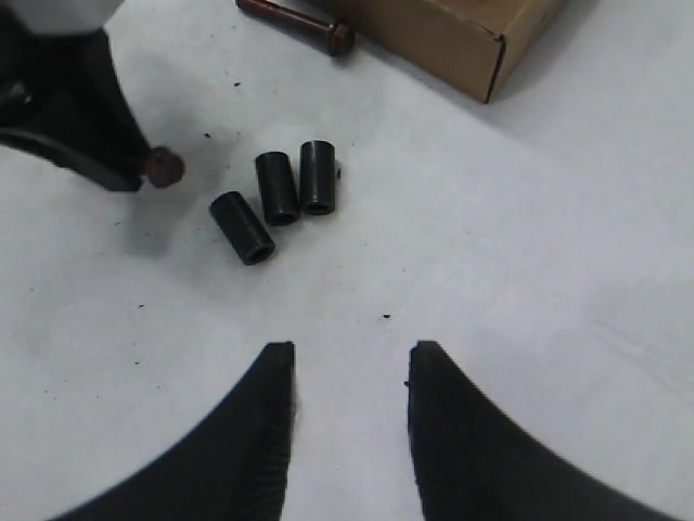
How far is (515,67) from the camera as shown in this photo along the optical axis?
287mm

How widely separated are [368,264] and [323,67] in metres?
0.12

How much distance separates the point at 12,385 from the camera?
0.25 metres

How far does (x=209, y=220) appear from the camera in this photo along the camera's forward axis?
0.27 m

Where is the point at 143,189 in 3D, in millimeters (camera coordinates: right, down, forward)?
(-109, -25, 278)

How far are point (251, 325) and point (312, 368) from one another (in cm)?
3.6

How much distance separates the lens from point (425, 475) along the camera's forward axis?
0.333 ft

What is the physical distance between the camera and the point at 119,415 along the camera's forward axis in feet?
0.80

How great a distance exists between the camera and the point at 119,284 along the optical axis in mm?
262

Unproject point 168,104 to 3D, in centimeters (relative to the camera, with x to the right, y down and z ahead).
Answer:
(-10.1, -7.3, 29.4)

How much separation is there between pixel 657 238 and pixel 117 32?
31.2 centimetres

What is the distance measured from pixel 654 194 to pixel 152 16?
29.1cm

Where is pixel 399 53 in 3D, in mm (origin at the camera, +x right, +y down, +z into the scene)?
(27, -103, 297)

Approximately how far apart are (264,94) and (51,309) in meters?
0.15

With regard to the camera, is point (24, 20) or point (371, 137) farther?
point (371, 137)

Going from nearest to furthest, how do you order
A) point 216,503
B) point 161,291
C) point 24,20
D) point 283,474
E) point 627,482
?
1. point 216,503
2. point 283,474
3. point 24,20
4. point 627,482
5. point 161,291

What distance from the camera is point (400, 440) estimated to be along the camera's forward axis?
0.23 metres

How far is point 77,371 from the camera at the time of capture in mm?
250

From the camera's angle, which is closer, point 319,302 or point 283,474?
point 283,474

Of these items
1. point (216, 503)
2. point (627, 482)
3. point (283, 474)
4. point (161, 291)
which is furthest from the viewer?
point (161, 291)

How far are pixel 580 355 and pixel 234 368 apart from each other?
0.16m

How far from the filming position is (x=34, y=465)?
23.8 centimetres

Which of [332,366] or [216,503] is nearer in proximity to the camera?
[216,503]
